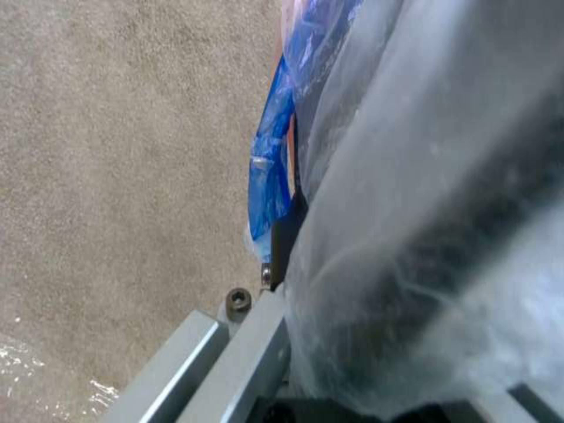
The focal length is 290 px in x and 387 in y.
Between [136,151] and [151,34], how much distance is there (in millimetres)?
104

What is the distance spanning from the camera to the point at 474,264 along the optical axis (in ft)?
0.169

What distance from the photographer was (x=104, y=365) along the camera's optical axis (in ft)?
1.082

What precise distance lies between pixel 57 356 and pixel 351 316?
374 mm

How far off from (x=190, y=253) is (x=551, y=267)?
352mm

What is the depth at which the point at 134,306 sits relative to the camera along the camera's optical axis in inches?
13.31

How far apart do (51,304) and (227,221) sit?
0.661ft

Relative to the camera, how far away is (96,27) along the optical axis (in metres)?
0.308

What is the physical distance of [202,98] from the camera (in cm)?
35.6

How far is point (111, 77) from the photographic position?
316 millimetres

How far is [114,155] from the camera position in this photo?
0.321 metres

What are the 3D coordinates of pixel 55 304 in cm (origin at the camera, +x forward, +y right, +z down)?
(30.7, -24.3, 7.5)

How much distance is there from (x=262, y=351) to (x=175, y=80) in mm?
329

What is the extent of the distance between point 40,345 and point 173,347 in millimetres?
338

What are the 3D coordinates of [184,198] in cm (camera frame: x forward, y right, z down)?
(35.5, -11.8, -1.2)

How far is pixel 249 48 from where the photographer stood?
1.235 feet

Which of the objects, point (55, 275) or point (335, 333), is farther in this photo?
point (55, 275)

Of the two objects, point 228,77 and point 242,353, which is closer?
point 242,353

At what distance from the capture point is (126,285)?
13.13 inches

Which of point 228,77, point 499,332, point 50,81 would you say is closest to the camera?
point 499,332

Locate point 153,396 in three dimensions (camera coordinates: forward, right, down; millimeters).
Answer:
(64, -28, 31)

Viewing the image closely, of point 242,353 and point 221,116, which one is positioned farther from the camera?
point 221,116

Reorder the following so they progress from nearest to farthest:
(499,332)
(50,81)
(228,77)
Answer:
(499,332) → (50,81) → (228,77)
